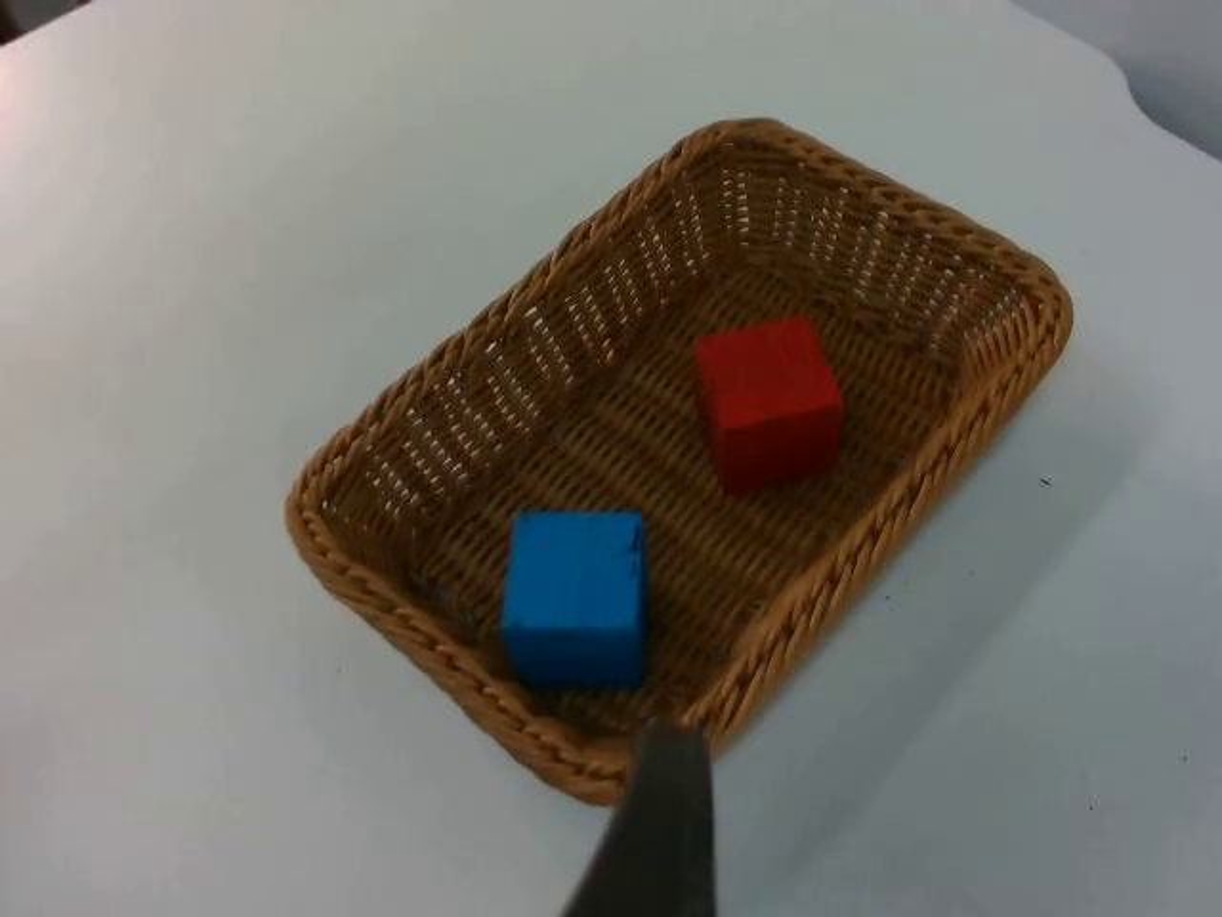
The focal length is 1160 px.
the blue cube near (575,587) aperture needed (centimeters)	5.0
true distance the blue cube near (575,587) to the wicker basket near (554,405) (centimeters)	12.7
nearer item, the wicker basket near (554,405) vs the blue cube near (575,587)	blue cube
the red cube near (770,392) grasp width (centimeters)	5.3
